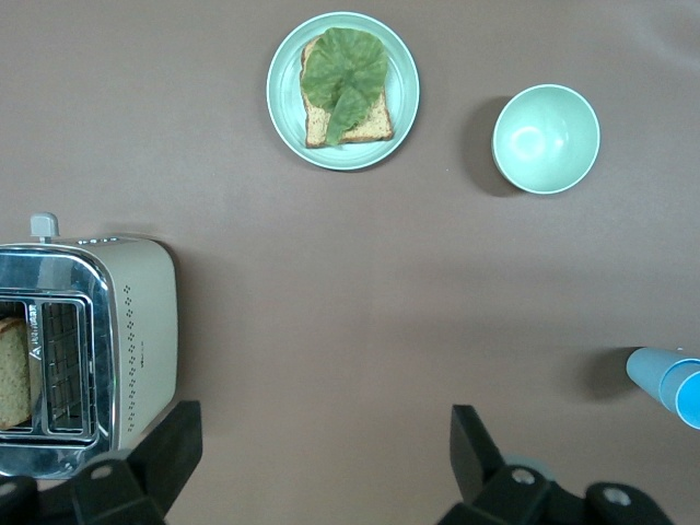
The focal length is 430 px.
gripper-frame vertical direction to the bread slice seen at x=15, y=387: down
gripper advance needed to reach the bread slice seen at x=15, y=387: 10 inches
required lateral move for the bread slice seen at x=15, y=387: left
